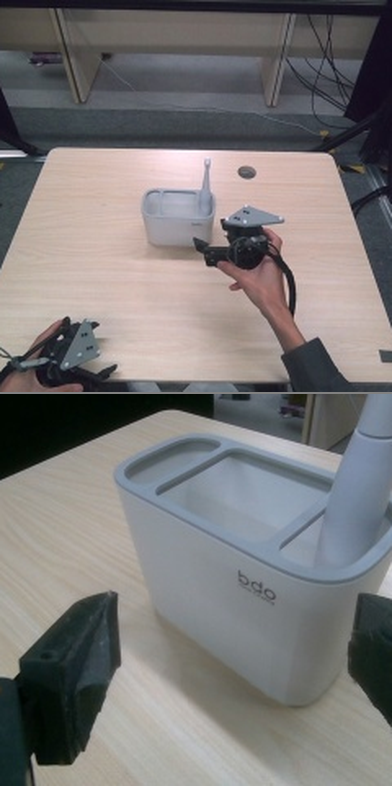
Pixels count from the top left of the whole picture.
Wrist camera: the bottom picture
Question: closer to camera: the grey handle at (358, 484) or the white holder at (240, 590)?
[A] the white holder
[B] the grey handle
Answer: [B]

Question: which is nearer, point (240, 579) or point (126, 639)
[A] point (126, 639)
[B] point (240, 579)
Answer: [B]

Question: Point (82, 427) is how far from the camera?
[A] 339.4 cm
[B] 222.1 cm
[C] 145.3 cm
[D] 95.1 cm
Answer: [D]

